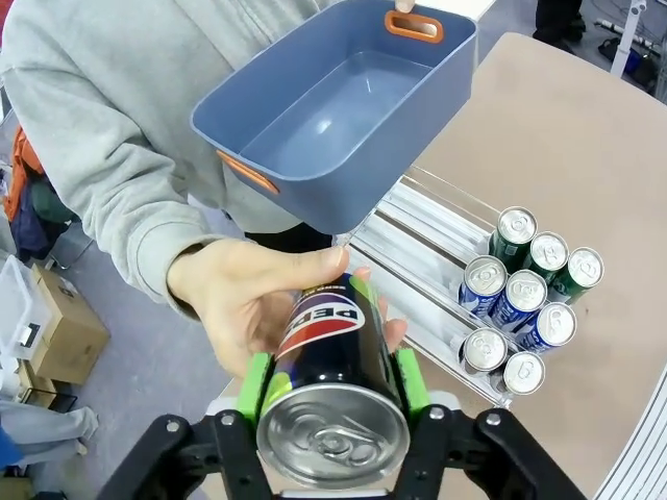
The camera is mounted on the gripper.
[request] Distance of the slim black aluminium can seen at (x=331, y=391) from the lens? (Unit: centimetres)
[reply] 10.2 centimetres
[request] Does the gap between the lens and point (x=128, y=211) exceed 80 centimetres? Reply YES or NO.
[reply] NO
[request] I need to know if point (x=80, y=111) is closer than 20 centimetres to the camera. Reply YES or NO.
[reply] NO
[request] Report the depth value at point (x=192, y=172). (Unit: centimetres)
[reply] 49.7 centimetres
